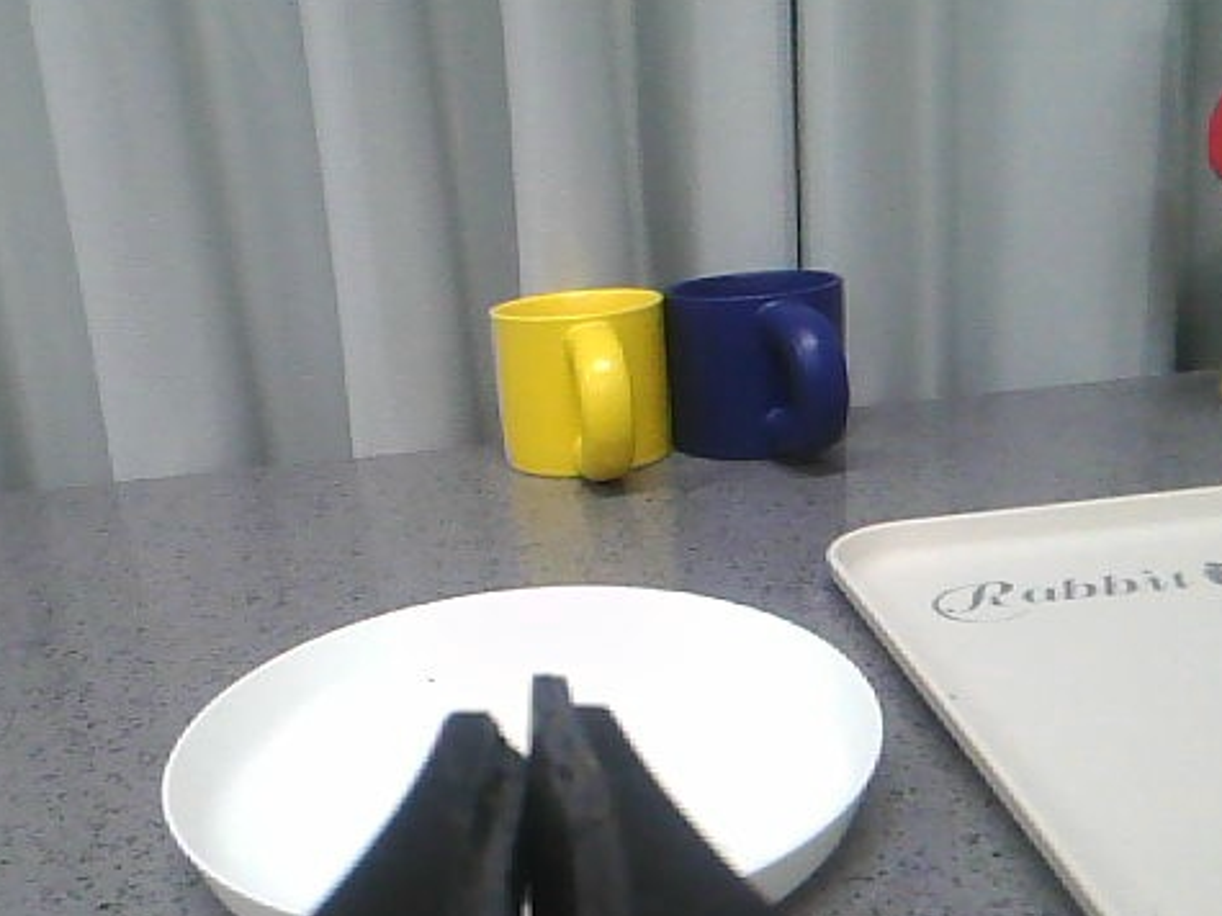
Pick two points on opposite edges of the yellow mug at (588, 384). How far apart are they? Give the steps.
Physical size ≈ 8.3 cm
Opposite edges: (501, 390), (665, 380)
Size in the image = sqrt((665 - 501)^2 + (390 - 380)^2) = 164 px
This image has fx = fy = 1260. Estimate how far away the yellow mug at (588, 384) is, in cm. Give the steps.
Distance = focal length * physical size / size in the image = 1260 * 8.3 / 164 = 63.8 cm
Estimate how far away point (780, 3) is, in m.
0.649
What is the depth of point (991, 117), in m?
0.678
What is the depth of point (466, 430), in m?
0.725
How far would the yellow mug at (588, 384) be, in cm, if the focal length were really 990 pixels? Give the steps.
Distance = focal length * physical size / size in the image = 990 * 8.3 / 164 = 50.1 cm
